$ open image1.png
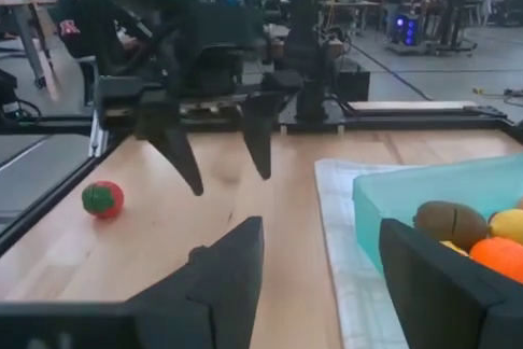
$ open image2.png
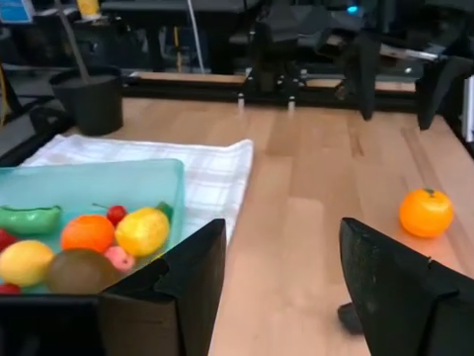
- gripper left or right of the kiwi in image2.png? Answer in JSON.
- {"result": "right"}
